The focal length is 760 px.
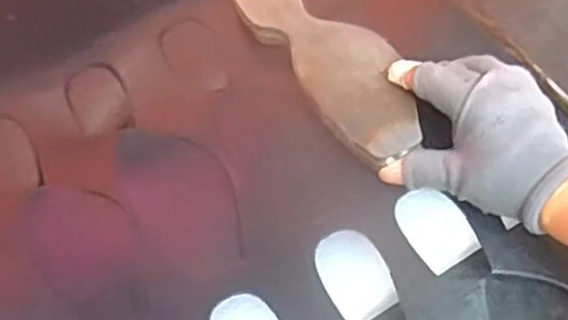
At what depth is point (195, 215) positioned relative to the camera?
48.8cm

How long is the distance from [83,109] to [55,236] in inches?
3.81

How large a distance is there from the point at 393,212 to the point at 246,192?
0.095m

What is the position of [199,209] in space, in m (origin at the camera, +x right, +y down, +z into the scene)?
(-0.054, 0.032, 0.490)

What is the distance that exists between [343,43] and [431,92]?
82 mm

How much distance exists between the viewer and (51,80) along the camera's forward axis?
0.562 meters

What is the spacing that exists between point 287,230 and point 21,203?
0.573 ft

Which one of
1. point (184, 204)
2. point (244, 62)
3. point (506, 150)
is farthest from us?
point (244, 62)

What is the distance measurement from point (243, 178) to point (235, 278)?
70mm

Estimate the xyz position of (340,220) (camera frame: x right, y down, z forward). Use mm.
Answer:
(36, 38, 475)

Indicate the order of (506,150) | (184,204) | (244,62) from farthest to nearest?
1. (244,62)
2. (184,204)
3. (506,150)

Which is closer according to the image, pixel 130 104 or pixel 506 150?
pixel 506 150

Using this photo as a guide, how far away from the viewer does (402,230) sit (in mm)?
467

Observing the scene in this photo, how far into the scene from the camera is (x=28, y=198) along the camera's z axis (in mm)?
510

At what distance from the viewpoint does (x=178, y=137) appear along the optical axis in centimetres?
51.8

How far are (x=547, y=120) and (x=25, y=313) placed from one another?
0.338 metres

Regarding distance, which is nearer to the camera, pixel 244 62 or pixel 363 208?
pixel 363 208

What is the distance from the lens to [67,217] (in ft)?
1.631

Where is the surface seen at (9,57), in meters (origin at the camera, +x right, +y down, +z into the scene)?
(-0.199, -0.073, 0.580)

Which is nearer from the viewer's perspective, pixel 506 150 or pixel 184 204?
pixel 506 150

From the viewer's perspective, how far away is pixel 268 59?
0.546 m

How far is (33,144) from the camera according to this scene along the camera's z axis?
1.743 ft

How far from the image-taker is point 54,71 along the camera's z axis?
1.853 ft
